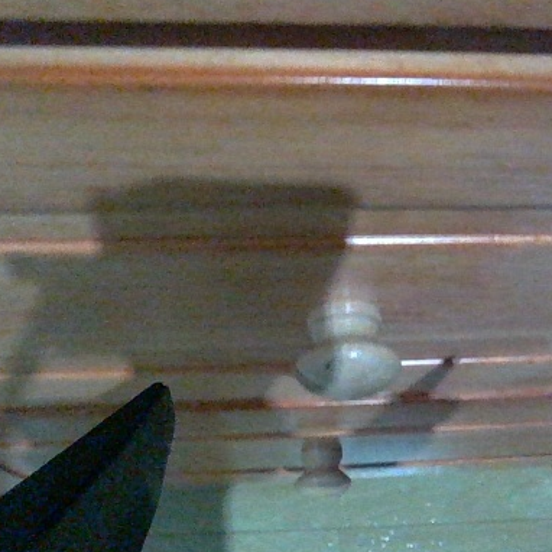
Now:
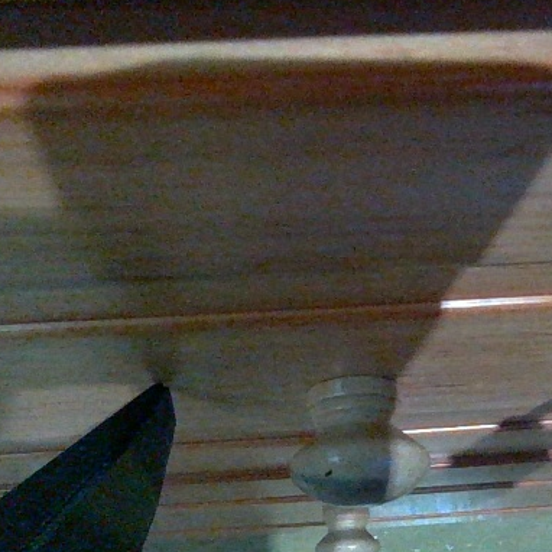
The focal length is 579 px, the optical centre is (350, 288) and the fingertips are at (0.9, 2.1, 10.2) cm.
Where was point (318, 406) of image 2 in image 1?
[313, 325]
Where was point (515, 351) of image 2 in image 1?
[466, 283]
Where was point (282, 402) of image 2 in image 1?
[280, 323]
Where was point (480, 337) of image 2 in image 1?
[439, 267]
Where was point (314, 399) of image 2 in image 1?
[310, 320]
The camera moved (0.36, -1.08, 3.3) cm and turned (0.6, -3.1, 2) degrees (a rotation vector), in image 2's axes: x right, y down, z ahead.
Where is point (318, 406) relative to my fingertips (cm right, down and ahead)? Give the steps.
Match in image 1: (313, 325)
Lens distortion: small
Corrected for the turn = (313, 325) rotated by (-0.6, 3.1, -2) degrees = (346, 332)
Shift in y = 332 - 406 = -74 px
Pixels from centre = 332 - 288 = 44 px
Depth = (focal length * move down - pixels from centre * move ahead) / shift = (579 * (-1.08) - 44 * 3.3) / (-74) = (-625.32 - 145.2) / (-74) = -770.52 / (-74) = 10.4 cm
Right of the camera = (x - centre x) * depth / focal length = (318 - 350) * 10.4 / 579 = -0.6 cm
Down from the camera = (y - centre y) * depth / focal length = (406 - 288) * 10.4 / 579 = 2.1 cm
Offset = (right, down, depth) - fingertips = (-0.6, 2.1, 10.4) - (0.9, 2.1, 10.2) = (-1.5, 0.0, 0.2) cm
Would the fingertips close on that exact spot? yes
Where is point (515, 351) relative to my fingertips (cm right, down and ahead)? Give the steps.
Match in image 1: (466, 283)
Lens distortion: small
Corrected for the turn = (466, 283) rotated by (-0.6, 3.1, -2) degrees = (499, 284)
Shift in y = 284 - 351 = -67 px
Pixels from centre = 284 - 288 = -4 px
Depth = (focal length * move down - pixels from centre * move ahead) / shift = (579 * (-1.08) - (-4) * 3.3) / (-67) = (-625.32 - (-13.2)) / (-67) = -612.12 / (-67) = 9.1 cm
Right of the camera = (x - centre x) * depth / focal length = (515 - 350) * 9.1 / 579 = 2.6 cm
Down from the camera = (y - centre y) * depth / focal length = (351 - 288) * 9.1 / 579 = 1.0 cm
Offset = (right, down, depth) - fingertips = (2.6, 1.0, 9.1) - (0.9, 2.1, 10.2) = (1.7, -1.1, -1.1) cm
Would the fingertips close on that exact spot? maybe
